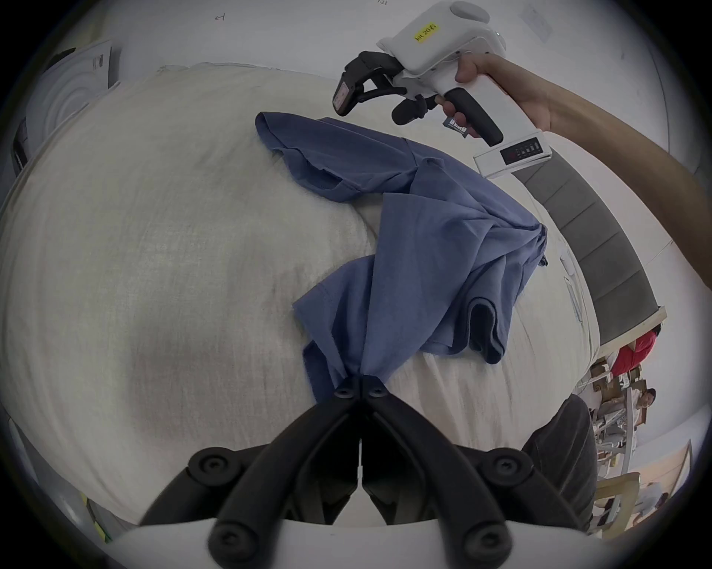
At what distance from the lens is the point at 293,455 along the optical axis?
0.05 metres

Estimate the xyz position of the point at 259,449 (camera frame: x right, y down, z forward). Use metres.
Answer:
(-0.033, 0.057, 0.054)

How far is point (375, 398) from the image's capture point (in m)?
0.08

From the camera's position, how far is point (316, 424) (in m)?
0.07

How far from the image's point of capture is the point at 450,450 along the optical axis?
0.157 ft

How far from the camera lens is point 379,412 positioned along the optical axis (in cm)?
7.4

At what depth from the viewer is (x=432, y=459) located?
0.148 ft

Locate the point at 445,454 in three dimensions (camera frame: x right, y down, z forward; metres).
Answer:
(0.027, 0.051, 0.046)

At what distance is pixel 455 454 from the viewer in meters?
0.04

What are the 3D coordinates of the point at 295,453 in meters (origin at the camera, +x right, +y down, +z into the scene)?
(-0.018, 0.051, 0.049)

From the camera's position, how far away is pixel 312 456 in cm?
5.0

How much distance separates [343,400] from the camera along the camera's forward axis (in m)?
0.08
